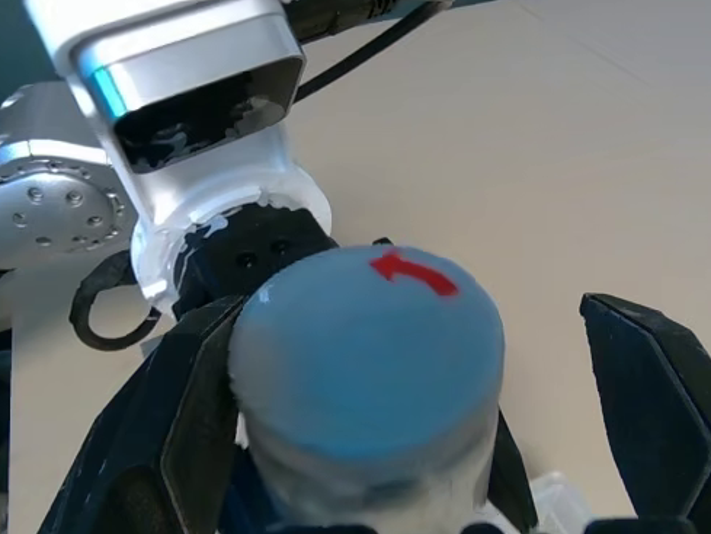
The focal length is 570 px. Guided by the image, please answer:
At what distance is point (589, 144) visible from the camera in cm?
51.0

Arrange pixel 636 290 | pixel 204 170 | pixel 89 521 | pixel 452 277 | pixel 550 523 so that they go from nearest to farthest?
pixel 89 521
pixel 452 277
pixel 204 170
pixel 550 523
pixel 636 290

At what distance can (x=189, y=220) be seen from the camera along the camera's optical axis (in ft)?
0.588

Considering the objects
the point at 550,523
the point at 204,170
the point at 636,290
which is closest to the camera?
the point at 204,170

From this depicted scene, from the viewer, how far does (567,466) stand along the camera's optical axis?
0.940 ft

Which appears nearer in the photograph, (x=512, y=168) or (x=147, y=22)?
(x=147, y=22)

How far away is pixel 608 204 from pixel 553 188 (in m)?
0.045

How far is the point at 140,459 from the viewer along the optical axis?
0.078m

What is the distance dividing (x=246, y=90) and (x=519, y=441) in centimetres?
24.0

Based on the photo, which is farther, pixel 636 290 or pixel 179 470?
pixel 636 290

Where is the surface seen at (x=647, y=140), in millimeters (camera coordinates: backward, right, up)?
(-508, 264, 114)

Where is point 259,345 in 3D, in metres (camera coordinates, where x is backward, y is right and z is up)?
(-0.106, -0.018, -0.015)

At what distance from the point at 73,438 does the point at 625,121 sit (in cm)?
52.1

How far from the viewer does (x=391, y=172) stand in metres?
0.497

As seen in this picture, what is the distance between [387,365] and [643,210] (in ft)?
1.327

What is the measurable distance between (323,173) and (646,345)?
1.396 feet

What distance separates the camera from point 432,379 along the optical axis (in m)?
0.097

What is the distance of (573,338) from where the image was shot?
1.141ft

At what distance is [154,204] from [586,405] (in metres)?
0.252

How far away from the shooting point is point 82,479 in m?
0.077

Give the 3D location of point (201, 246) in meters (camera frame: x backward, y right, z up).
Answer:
(-0.169, -0.045, 0.006)

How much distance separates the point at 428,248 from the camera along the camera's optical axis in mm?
419

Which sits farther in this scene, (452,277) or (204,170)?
(204,170)
